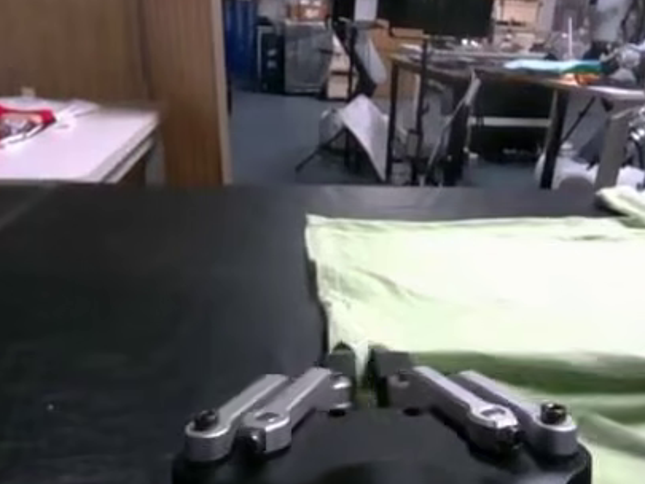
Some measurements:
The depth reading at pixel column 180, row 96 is 1.103 metres.
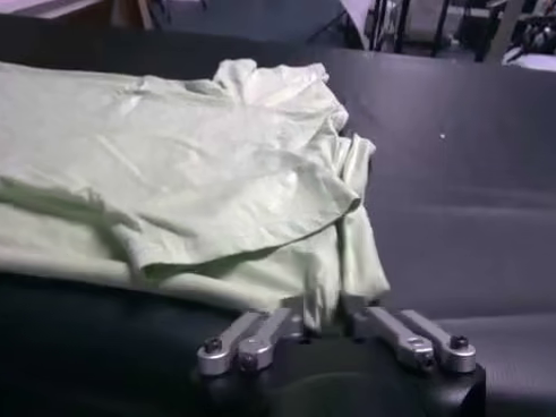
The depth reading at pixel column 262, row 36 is 3.349 metres.
